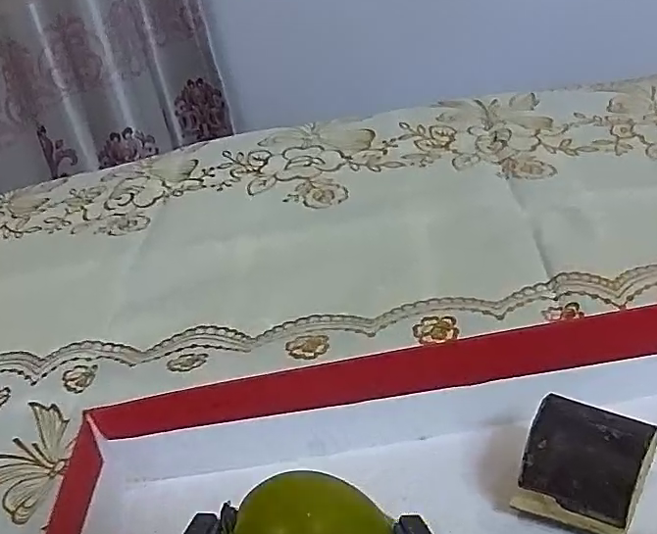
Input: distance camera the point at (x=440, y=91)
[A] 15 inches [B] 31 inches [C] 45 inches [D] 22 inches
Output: C
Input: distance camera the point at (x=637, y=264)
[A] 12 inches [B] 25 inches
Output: A
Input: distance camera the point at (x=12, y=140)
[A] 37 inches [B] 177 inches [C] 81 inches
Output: A
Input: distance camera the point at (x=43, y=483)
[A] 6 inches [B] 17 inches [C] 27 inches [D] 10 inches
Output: D
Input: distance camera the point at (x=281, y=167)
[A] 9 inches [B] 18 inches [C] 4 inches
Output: B
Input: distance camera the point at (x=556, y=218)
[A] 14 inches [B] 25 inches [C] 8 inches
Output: A
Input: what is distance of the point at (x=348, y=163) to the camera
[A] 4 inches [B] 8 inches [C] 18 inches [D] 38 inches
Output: C
